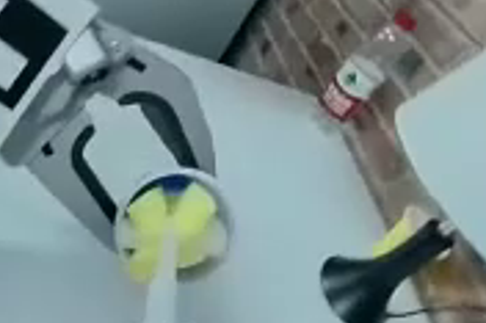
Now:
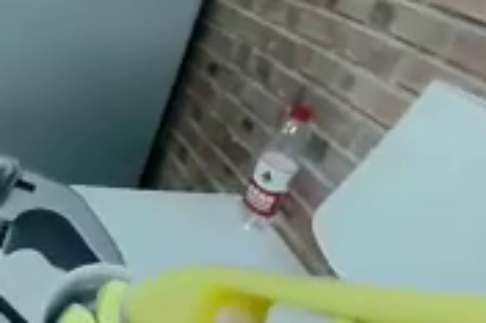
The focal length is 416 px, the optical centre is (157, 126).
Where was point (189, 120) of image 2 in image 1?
[281, 13]
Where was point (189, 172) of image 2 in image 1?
[268, 67]
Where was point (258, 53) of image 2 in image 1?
out of view
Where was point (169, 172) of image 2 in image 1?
[247, 64]
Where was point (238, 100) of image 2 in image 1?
[339, 2]
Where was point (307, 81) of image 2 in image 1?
out of view
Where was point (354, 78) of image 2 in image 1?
out of view
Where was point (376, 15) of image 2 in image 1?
out of view
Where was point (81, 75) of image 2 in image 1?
out of view
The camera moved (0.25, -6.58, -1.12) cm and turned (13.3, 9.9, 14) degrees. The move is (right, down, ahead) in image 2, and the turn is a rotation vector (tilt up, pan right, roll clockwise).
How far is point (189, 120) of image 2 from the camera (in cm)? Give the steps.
Match in image 1: (281, 13)
Lens distortion: too large to triangulate
Depth by eye ≈ 102.7 cm
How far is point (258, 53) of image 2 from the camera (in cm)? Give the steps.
Match in image 1: out of view, so can't triangulate
Depth by eye ≈ 81.4 cm
